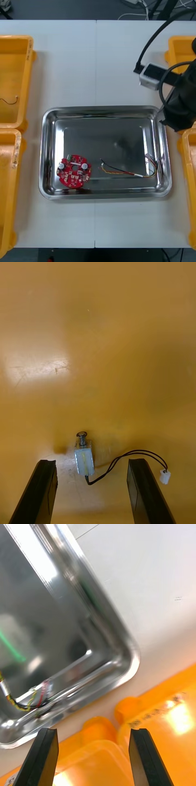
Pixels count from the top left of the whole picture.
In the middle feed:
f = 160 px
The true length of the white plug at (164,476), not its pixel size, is 0.010 m.
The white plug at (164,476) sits 0.111 m from the camera.
